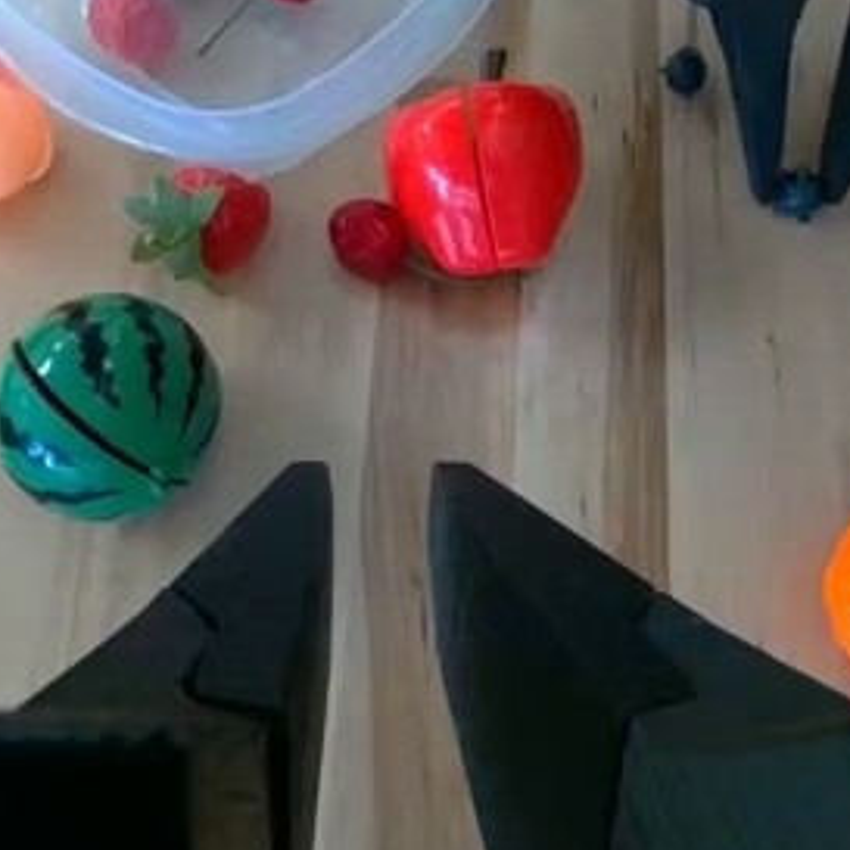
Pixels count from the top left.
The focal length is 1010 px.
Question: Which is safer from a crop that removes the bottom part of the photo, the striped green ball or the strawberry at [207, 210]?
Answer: the strawberry

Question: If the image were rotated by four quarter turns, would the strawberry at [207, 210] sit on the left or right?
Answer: left

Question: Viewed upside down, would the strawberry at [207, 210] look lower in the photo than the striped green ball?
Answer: yes

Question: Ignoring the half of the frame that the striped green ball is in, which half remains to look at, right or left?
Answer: right

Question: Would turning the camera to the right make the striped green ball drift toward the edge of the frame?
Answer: yes

